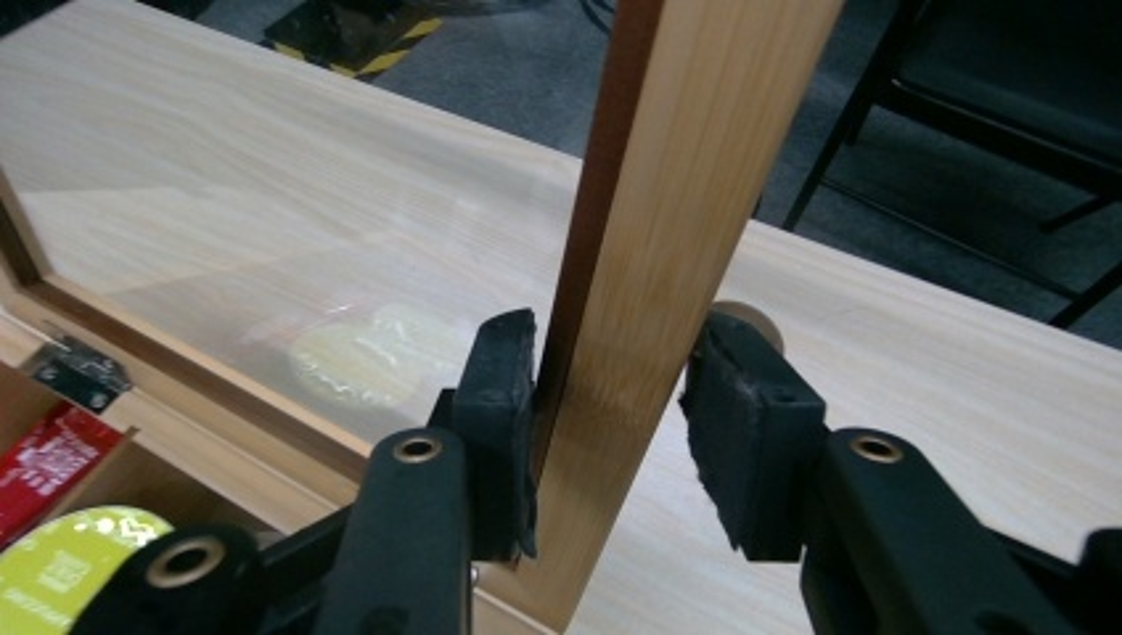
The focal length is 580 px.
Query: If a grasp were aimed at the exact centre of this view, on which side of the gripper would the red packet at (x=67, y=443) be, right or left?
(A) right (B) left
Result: (B) left
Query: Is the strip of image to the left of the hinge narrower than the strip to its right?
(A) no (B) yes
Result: (B) yes
